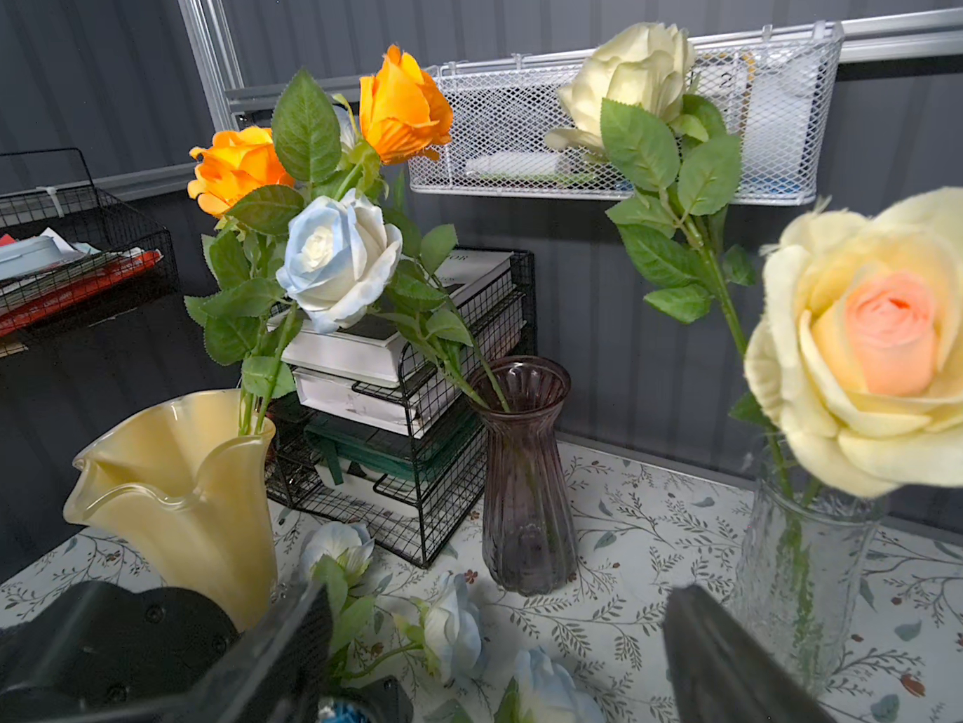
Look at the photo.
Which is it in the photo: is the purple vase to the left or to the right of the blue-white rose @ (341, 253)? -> right
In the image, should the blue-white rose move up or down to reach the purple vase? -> down
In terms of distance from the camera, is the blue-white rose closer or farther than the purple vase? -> closer
